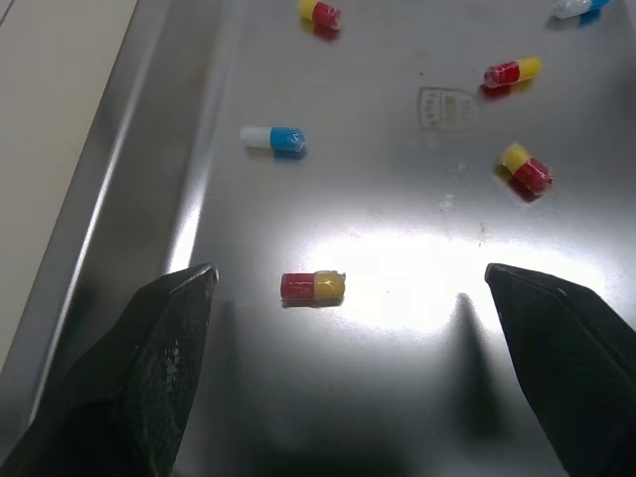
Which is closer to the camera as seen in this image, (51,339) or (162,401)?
(162,401)

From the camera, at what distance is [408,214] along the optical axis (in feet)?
0.418

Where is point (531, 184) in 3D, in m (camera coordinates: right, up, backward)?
(0.066, 0.018, -0.123)

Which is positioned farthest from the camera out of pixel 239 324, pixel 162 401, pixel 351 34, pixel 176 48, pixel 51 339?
pixel 351 34

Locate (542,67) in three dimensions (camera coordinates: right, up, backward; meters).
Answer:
(0.084, 0.066, -0.148)

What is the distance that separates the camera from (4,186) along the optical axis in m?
0.142

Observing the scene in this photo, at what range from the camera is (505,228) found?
124 millimetres

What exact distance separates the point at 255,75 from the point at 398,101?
0.188 ft

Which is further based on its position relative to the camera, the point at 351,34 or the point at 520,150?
the point at 351,34

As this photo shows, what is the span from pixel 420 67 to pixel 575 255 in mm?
88

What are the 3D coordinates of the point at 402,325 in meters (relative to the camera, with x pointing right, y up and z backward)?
(0.024, -0.025, -0.114)

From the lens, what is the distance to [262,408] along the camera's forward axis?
107 mm

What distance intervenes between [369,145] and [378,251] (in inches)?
1.59

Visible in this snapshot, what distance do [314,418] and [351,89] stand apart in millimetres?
115

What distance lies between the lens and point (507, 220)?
0.125 meters

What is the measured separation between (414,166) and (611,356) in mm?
87

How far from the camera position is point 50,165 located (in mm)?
145

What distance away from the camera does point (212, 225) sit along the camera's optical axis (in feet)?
0.425

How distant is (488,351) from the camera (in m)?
0.109

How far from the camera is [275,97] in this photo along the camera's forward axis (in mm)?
149

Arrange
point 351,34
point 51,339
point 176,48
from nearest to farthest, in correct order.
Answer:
point 51,339, point 176,48, point 351,34

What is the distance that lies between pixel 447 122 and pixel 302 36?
0.232 ft
